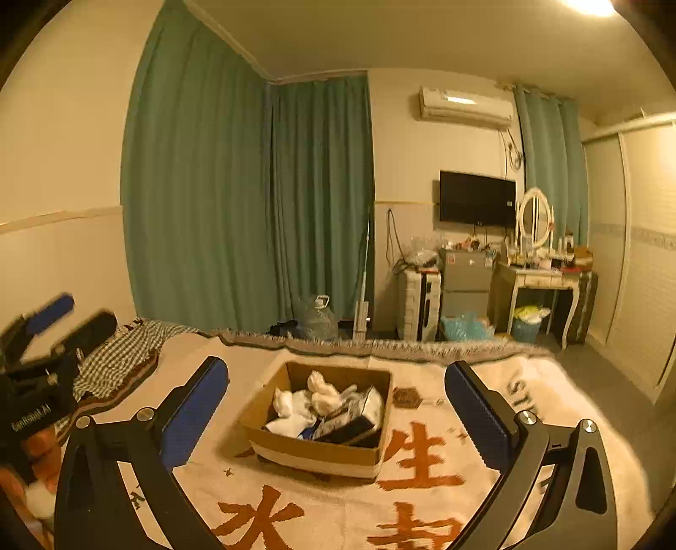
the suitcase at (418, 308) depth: 1.8 m
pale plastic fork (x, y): no pale plastic fork in view
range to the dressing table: 1.6 m
